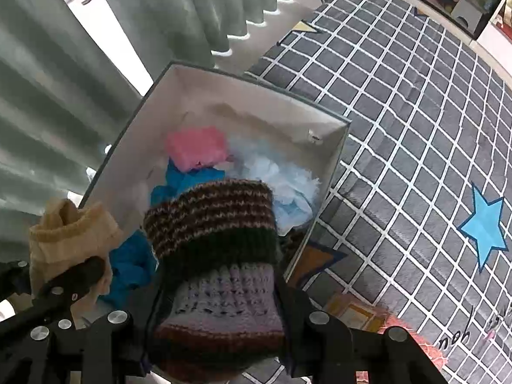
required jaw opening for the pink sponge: 6.8 centimetres
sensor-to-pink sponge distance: 28.8 centimetres
